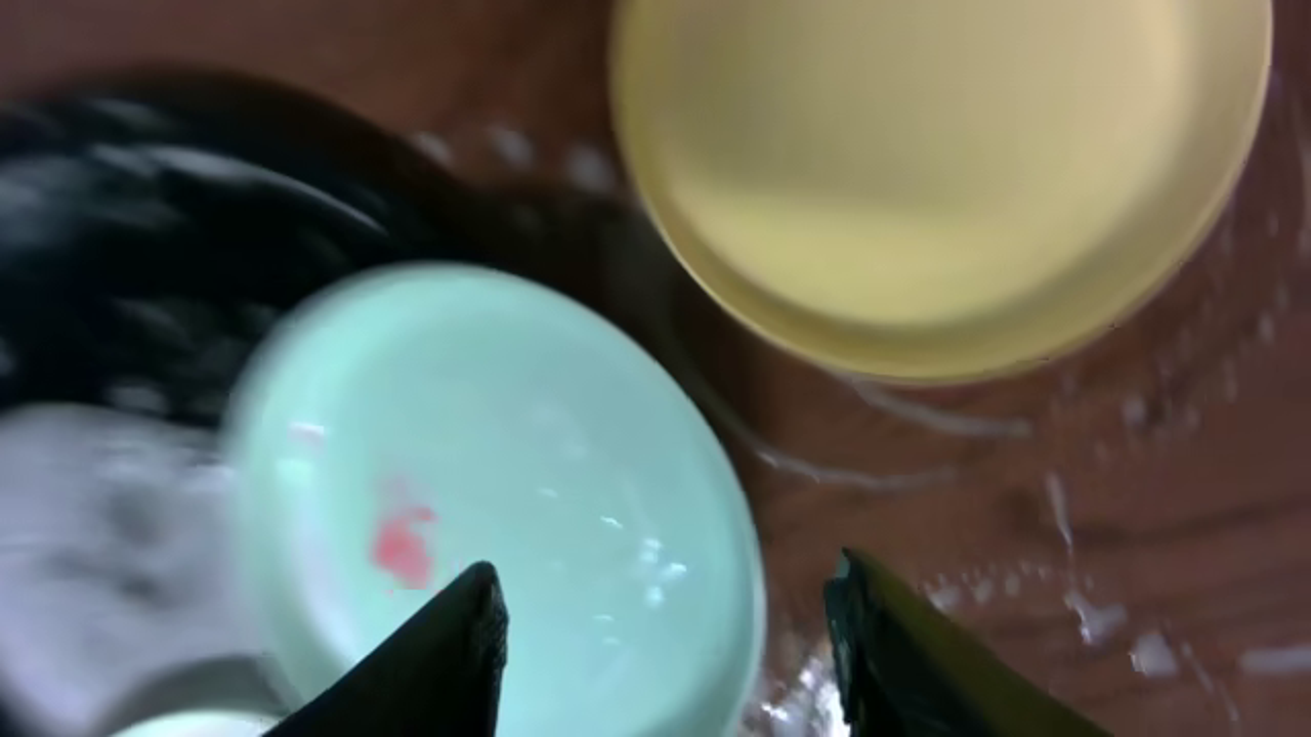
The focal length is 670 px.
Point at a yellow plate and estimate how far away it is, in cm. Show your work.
Location: (935, 170)
Edge pixels: (642, 191), (1228, 191)
Apparent size = 1228 − 642 = 586 px
Real size ≈ 18.3 cm
Distance from the camera = focal length × real size / apparent size = 670 × 18.3 / 586 = 20.9 cm
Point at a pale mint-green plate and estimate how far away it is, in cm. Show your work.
Location: (447, 398)
Edge pixels: (238, 501), (744, 501)
Apparent size = 744 − 238 = 506 px
Real size ≈ 17.0 cm
Distance from the camera = focal length × real size / apparent size = 670 × 17.0 / 506 = 22.5 cm
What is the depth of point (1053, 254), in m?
0.21
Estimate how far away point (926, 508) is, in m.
0.23
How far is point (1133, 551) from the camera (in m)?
0.22
